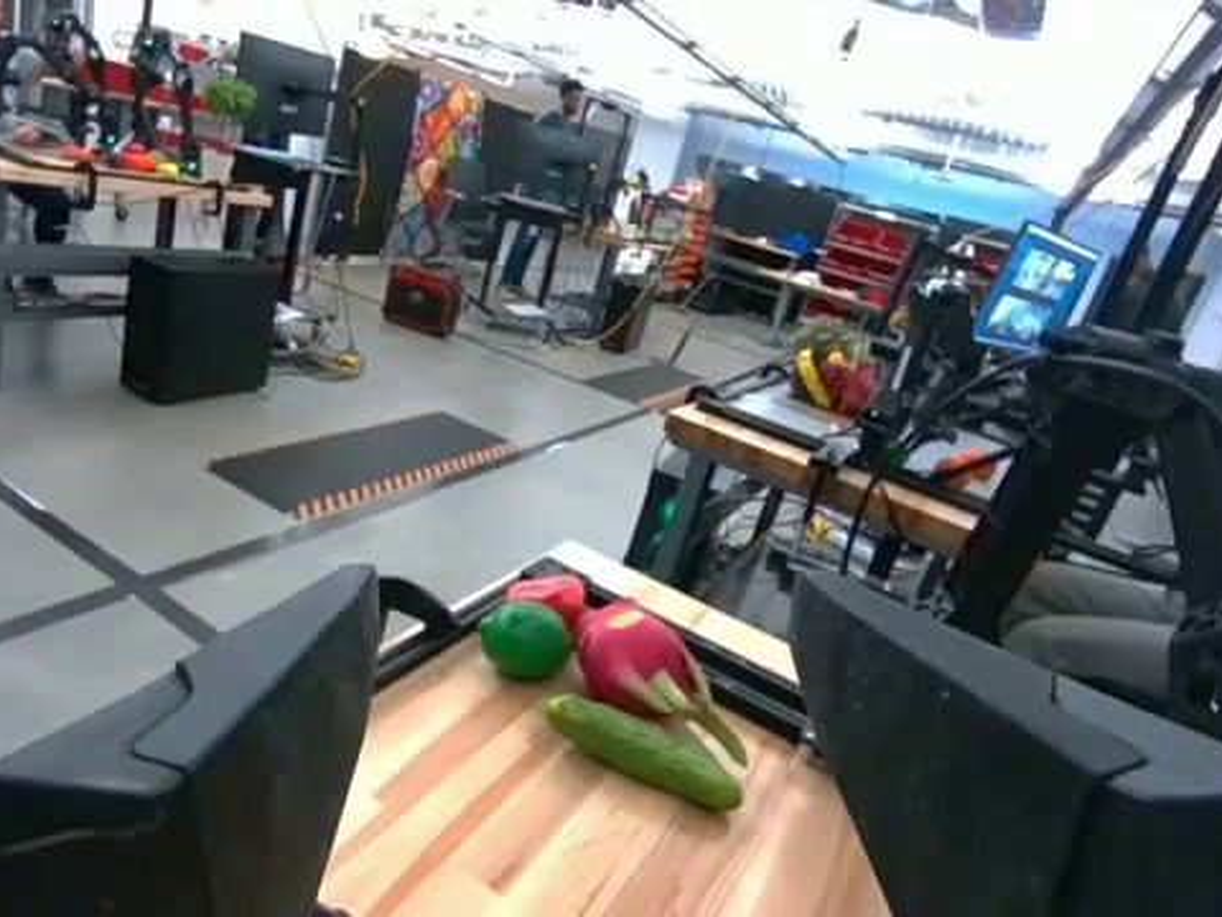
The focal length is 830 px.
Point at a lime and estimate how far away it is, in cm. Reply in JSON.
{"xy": [525, 632], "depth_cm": 73.0}
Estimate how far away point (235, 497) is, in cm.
274.4
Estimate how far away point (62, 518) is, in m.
2.375
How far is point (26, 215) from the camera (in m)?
3.291
